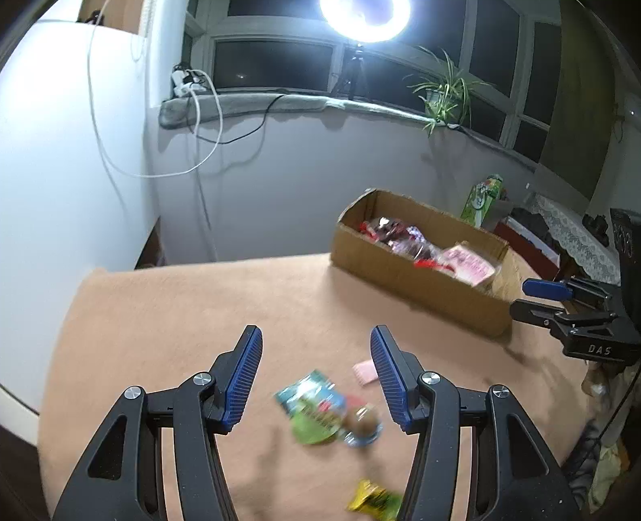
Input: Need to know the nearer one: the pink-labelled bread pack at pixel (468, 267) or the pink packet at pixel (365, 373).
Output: The pink packet.
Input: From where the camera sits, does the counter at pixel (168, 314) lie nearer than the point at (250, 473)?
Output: No.
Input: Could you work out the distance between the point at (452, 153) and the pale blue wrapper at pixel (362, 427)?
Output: 86.9 cm.
